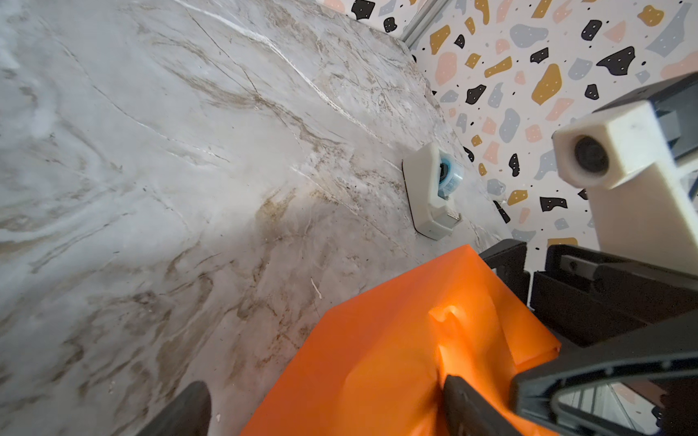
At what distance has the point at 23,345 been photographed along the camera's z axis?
0.377 feet

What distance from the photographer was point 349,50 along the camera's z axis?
47.0cm

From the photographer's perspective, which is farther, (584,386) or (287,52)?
(287,52)

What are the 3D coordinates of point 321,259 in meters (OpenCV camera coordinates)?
(-0.026, 0.037, 0.249)

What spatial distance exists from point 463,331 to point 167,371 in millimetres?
158

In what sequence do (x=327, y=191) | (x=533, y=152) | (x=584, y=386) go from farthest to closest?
(x=533, y=152)
(x=327, y=191)
(x=584, y=386)

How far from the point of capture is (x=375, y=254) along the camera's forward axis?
298 millimetres

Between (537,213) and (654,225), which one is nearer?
(654,225)

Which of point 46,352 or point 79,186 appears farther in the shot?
point 79,186

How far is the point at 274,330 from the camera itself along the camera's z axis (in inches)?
7.62

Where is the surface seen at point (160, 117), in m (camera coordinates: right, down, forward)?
(-0.149, -0.073, 0.210)

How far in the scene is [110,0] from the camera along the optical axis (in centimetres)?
22.8

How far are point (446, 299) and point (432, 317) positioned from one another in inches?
0.51

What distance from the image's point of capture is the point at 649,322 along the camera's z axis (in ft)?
0.44

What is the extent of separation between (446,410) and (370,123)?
0.37 meters

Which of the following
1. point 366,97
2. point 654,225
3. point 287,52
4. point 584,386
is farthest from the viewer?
point 366,97

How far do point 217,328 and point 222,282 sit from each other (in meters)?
0.03

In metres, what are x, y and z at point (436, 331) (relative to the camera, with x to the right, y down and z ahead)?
(0.032, 0.040, 0.103)

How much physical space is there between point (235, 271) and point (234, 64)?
212 millimetres

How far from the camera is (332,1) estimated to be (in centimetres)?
53.3

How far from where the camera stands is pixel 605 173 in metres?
0.14

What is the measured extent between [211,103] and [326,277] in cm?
18.0

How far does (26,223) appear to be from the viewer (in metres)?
0.13
